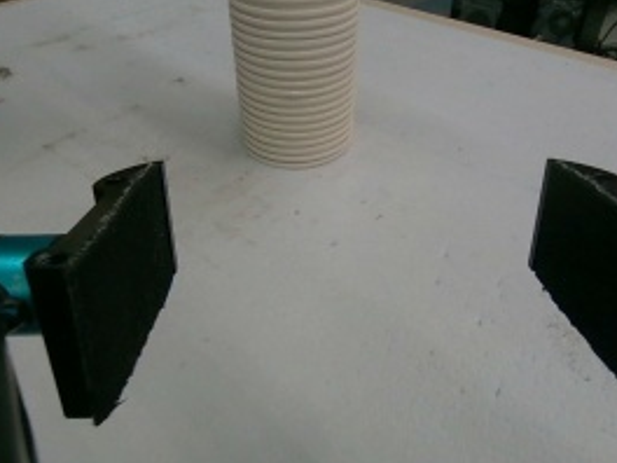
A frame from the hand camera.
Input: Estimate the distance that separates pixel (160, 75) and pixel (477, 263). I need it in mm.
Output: ~297 millimetres
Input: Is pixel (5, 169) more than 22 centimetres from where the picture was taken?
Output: yes
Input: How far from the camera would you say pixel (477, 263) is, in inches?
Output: ~9.7 inches
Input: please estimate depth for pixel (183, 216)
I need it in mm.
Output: ~276 millimetres
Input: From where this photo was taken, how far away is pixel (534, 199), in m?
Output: ~0.282 metres
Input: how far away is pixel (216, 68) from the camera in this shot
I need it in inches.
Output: ~16.5 inches
